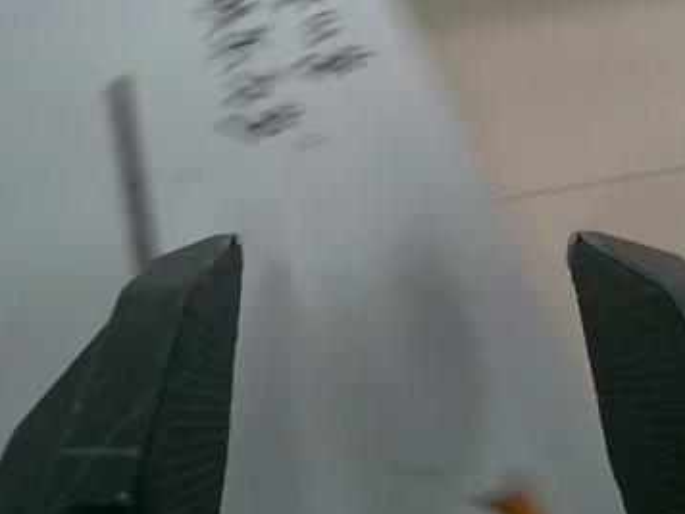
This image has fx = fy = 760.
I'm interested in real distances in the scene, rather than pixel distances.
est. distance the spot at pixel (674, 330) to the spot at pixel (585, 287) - 25mm
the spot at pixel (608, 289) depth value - 91mm
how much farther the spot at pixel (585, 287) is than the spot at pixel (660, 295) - 22mm
